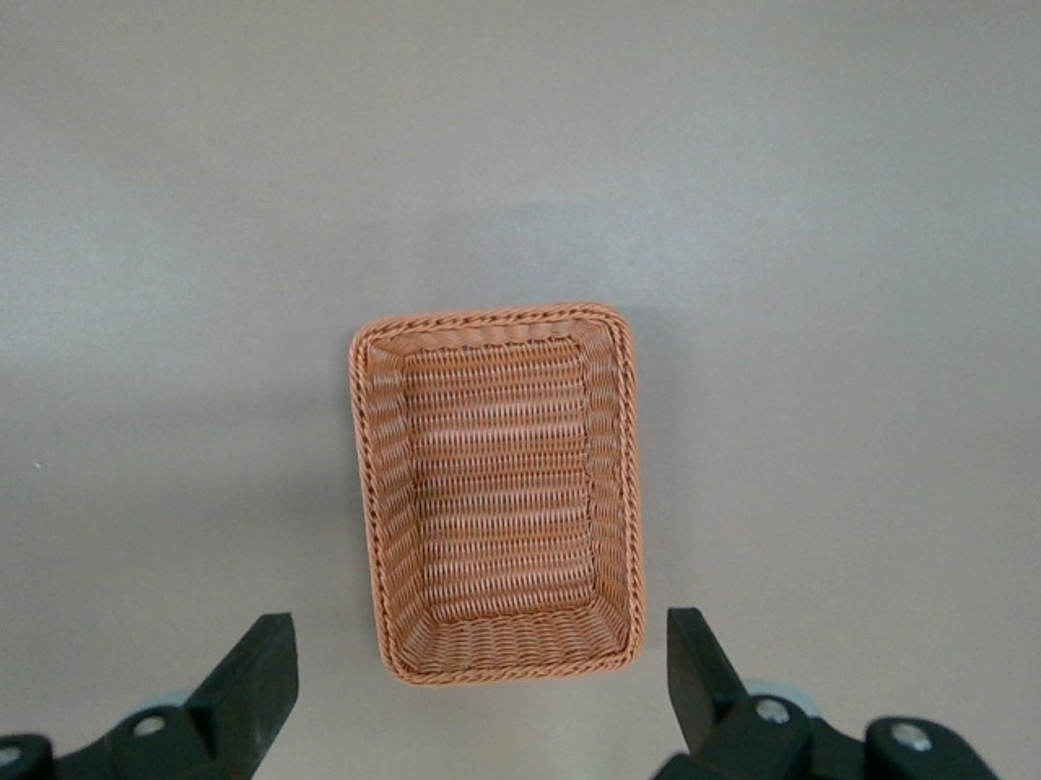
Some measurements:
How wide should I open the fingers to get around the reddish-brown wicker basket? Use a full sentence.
The breadth of the reddish-brown wicker basket is about 24.2 cm.
